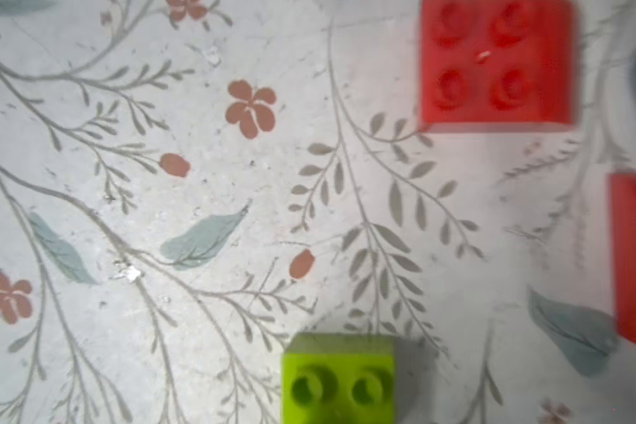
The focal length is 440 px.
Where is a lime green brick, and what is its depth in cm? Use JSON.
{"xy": [336, 369], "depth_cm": 12.2}
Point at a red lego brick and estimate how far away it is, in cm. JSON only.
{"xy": [494, 40], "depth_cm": 11.9}
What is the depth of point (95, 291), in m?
0.14
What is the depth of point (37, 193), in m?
0.14
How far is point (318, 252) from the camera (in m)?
0.14
